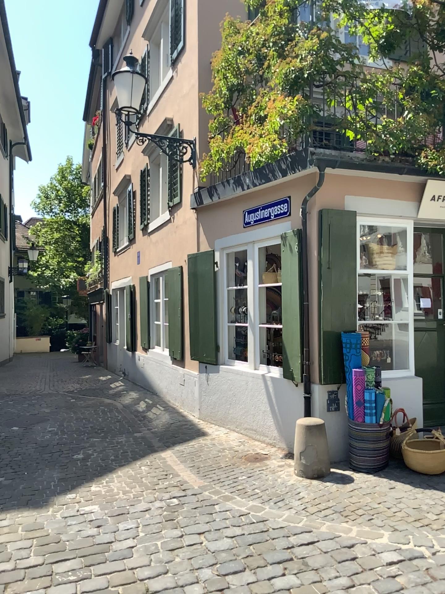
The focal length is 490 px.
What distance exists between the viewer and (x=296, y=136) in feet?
16.1

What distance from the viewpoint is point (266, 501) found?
385 cm

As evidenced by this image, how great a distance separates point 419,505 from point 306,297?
2068 millimetres

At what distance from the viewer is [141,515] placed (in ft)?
12.2

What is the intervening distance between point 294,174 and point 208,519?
3.27 meters

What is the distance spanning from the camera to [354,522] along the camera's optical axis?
136 inches

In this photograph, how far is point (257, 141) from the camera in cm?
483

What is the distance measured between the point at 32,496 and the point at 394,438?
10.7 feet

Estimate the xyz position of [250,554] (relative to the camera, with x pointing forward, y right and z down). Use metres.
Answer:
(3.10, 0.17, 1.63)

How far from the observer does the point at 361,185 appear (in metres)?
4.98

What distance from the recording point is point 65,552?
3.22 meters

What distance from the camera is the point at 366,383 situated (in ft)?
15.0

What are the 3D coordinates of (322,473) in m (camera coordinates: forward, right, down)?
(4.38, 0.88, 1.58)

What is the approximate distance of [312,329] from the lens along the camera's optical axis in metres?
4.89

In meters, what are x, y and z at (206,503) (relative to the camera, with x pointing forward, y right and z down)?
(3.86, -0.13, 1.63)
